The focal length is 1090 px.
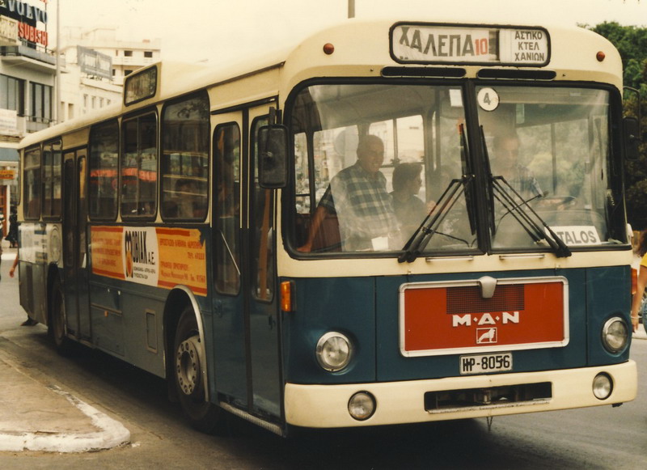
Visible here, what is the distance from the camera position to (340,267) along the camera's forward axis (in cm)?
646

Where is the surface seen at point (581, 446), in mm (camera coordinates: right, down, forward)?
(1843, 1510, 7773)

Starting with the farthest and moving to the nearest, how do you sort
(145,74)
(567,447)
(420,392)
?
(145,74), (567,447), (420,392)

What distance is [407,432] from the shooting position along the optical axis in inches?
332

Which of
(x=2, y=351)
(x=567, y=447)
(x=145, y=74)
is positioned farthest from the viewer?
(x=2, y=351)

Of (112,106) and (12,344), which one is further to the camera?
(12,344)

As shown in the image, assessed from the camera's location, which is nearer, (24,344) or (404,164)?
(404,164)

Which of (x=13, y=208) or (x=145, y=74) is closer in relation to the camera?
(x=145, y=74)

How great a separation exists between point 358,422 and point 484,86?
2.24 m

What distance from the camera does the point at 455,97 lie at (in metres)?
6.76

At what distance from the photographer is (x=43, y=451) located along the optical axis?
7559mm

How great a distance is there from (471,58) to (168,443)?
11.8ft

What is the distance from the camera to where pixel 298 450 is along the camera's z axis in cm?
780

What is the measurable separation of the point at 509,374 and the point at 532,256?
751 mm

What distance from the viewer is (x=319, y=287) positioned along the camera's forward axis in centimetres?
646

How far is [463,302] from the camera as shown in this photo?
6.64 meters

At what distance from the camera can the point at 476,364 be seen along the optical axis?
262 inches

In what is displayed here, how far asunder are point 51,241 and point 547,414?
6.96 meters

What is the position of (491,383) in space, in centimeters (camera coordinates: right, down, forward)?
(102, 91, 663)

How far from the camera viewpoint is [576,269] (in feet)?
22.7

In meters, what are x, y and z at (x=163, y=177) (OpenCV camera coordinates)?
(-1.35, -0.48, 9.16)

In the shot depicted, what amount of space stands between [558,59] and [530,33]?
9.8 inches

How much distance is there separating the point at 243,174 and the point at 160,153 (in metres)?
2.02
